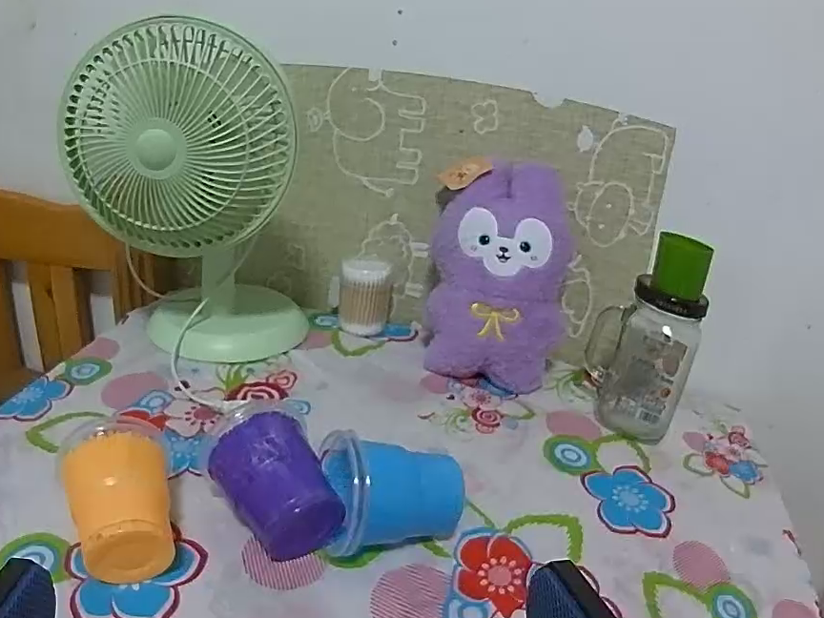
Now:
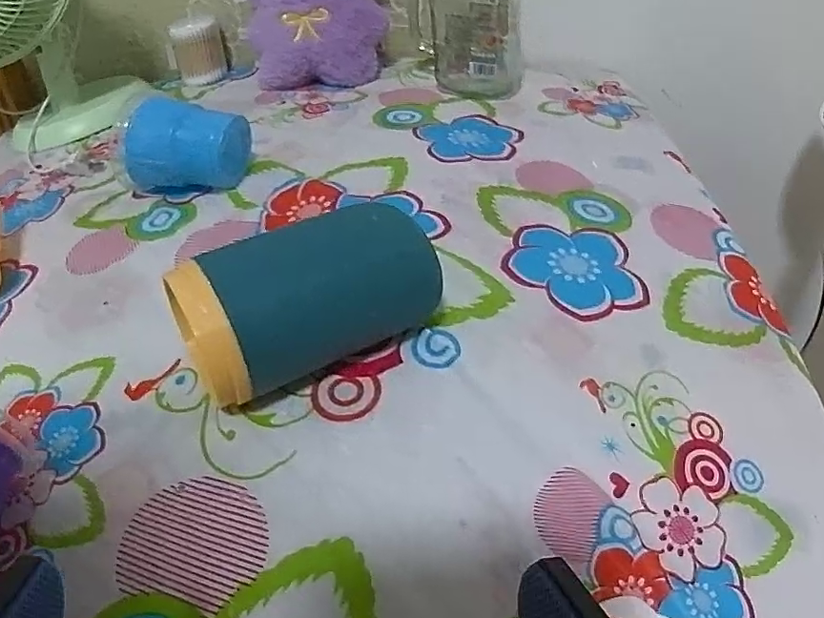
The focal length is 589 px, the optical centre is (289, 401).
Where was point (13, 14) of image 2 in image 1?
[211, 213]
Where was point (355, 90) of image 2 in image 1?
[520, 400]
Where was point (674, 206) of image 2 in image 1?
[789, 602]
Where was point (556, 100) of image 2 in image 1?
[696, 452]
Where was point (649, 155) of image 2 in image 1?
[772, 535]
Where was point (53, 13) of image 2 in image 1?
[251, 225]
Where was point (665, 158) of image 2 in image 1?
[783, 539]
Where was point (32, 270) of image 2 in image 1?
[200, 553]
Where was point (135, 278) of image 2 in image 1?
[328, 616]
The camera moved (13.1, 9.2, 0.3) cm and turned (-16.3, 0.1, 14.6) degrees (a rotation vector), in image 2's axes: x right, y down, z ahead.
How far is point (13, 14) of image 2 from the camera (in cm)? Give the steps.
In image 1: (211, 213)
Lens distortion: too large to triangulate
Depth by eye ≈ 40.5 cm
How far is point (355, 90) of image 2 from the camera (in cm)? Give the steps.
In image 1: (520, 400)
Lens distortion: too large to triangulate
Depth by eye ≈ 49.6 cm
